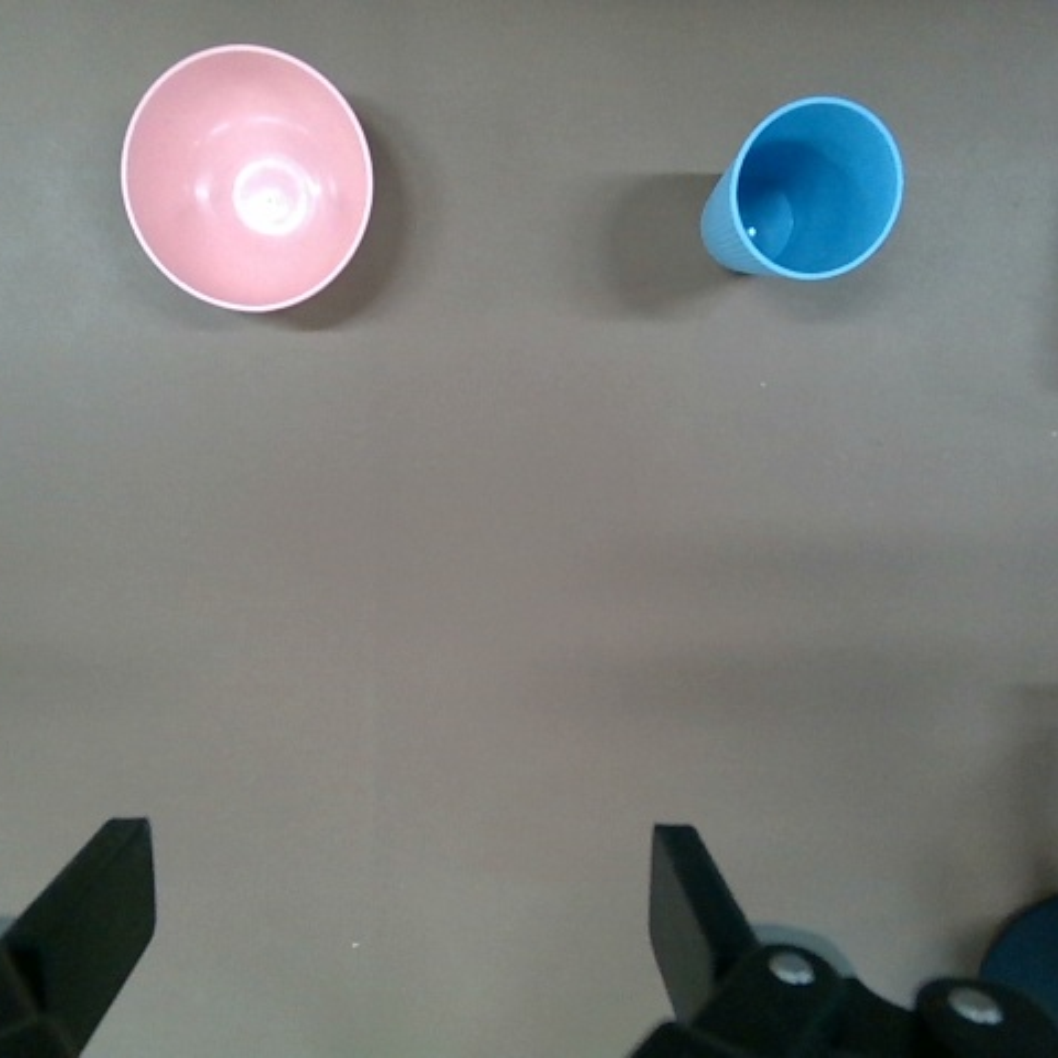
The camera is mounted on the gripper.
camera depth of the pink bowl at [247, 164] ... 493 mm.
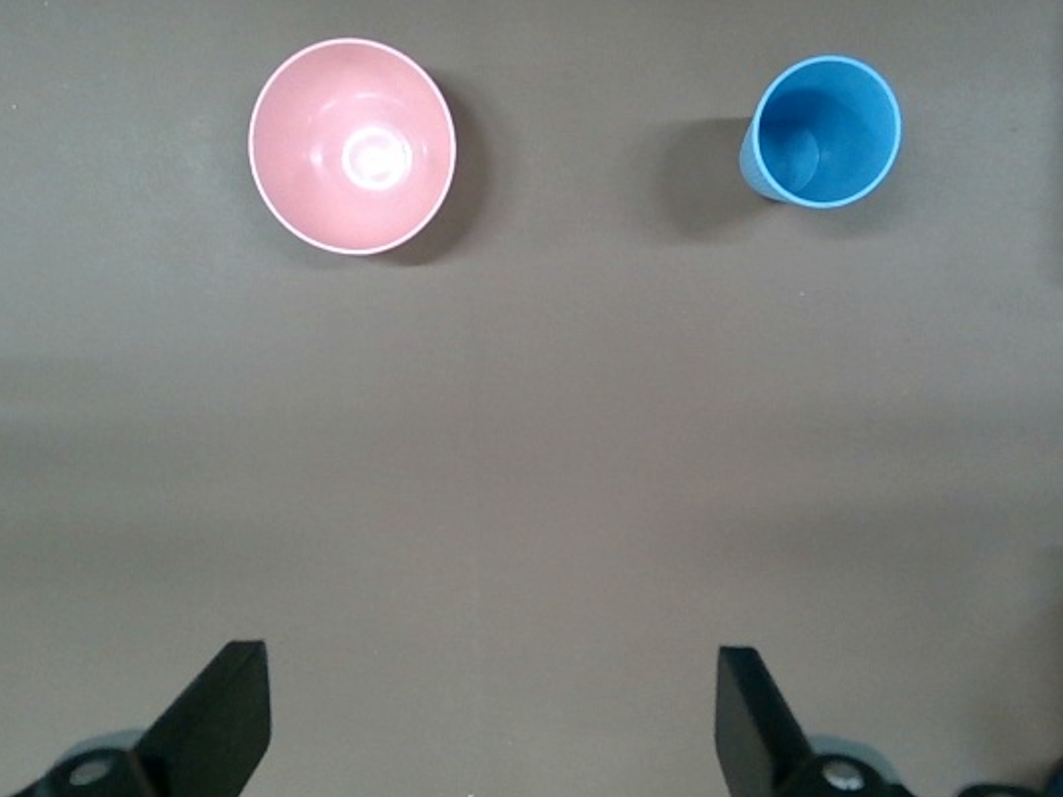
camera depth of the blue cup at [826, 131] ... 507 mm.
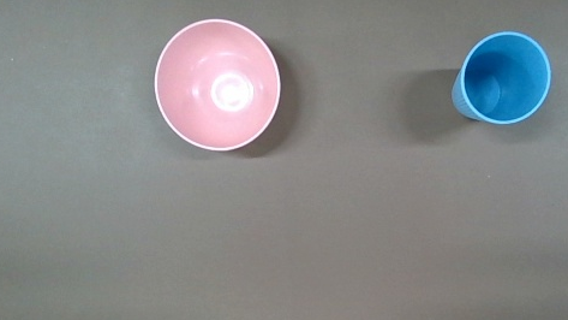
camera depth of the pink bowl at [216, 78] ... 532 mm.
